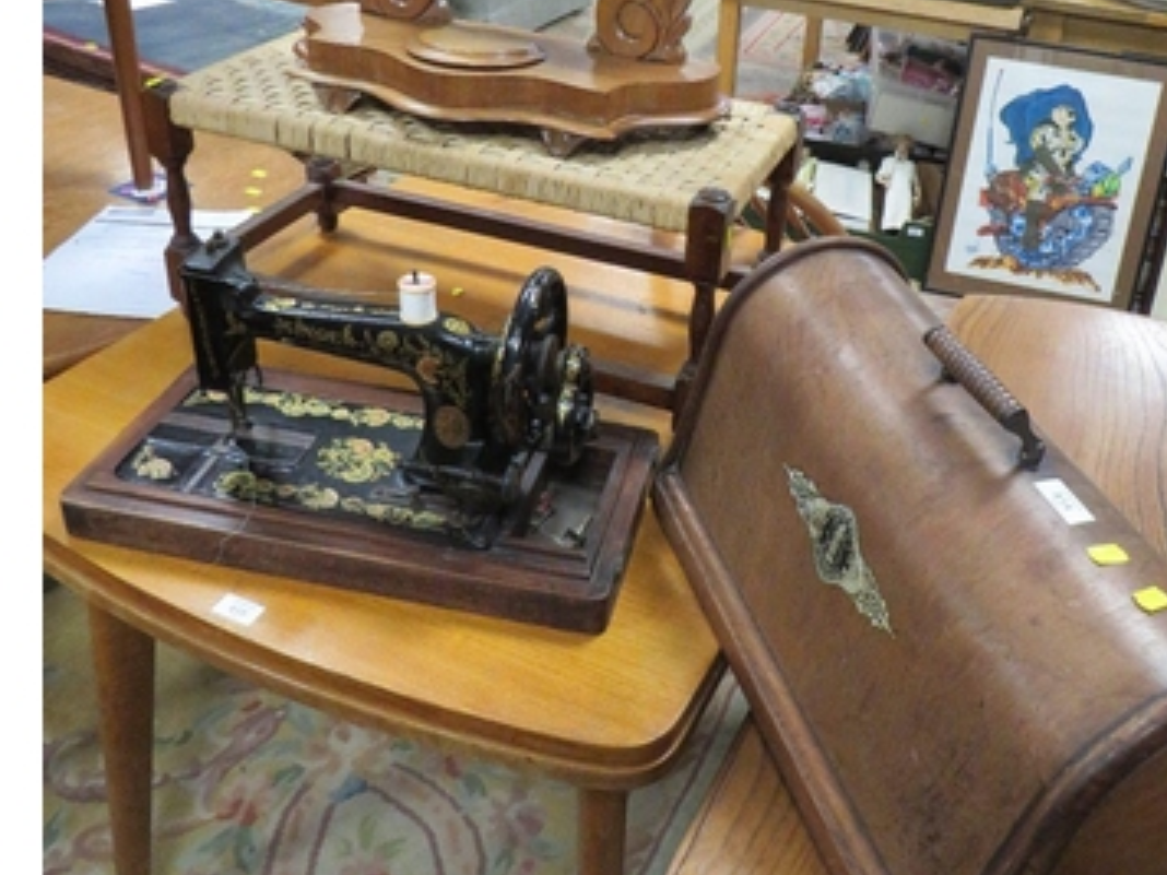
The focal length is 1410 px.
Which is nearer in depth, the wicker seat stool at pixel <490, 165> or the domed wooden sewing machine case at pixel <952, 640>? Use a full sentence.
Checking the wicker seat stool at pixel <490, 165> against the domed wooden sewing machine case at pixel <952, 640>, the one with less depth is the domed wooden sewing machine case.
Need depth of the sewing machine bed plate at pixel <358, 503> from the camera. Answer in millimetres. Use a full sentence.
Looking through the camera, the sewing machine bed plate at pixel <358, 503> is about 1130 millimetres away.
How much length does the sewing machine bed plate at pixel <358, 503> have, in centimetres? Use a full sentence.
The length of the sewing machine bed plate at pixel <358, 503> is about 42.7 centimetres.
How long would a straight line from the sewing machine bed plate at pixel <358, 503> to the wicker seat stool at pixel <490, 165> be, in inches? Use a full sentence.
The distance separating the sewing machine bed plate at pixel <358, 503> and the wicker seat stool at pixel <490, 165> is roughly 12.4 inches.
